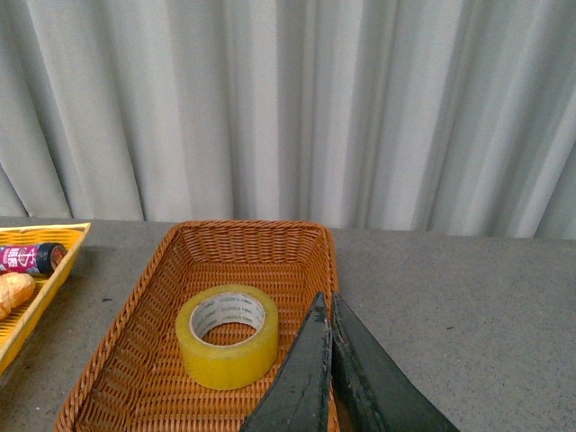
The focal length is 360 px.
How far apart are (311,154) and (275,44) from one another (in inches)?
7.77

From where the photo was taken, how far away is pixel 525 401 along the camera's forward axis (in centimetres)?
37.5

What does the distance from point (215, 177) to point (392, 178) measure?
1.041 feet

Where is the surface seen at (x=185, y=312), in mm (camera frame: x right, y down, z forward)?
(-113, 102, 393)

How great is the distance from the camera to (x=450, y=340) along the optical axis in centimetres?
44.6

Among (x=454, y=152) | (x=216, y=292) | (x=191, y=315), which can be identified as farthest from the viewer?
(x=454, y=152)

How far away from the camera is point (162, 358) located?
0.407m

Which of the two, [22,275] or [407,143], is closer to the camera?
[22,275]

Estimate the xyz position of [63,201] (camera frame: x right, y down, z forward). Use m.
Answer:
(-0.435, -0.037, 0.688)

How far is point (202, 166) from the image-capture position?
61.8 centimetres

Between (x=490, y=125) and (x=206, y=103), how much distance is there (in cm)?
45.7

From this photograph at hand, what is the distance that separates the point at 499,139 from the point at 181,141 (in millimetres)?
520

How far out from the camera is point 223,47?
1.805ft

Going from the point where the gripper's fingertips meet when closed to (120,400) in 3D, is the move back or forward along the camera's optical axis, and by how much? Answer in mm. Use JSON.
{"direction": "forward", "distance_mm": 246}

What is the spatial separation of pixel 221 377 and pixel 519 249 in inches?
21.99

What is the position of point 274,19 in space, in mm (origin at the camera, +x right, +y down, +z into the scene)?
(-21, -286, 505)

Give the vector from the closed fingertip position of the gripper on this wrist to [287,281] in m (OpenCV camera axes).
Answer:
(-0.009, 0.066, 0.423)

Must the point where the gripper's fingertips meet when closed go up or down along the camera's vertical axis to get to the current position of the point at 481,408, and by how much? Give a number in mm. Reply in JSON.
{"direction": "down", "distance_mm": 173}

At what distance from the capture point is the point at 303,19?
0.536 meters

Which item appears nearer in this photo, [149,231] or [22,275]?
[22,275]

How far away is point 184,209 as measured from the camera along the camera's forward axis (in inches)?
26.61

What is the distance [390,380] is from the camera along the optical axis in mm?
67

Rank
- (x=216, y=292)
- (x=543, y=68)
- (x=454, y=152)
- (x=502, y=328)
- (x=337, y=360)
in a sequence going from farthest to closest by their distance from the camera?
(x=454, y=152)
(x=543, y=68)
(x=502, y=328)
(x=216, y=292)
(x=337, y=360)

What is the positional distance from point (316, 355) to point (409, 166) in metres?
0.596

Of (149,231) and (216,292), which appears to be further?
(149,231)

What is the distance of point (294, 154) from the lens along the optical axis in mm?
636

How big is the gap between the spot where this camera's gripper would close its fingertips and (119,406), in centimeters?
33.6
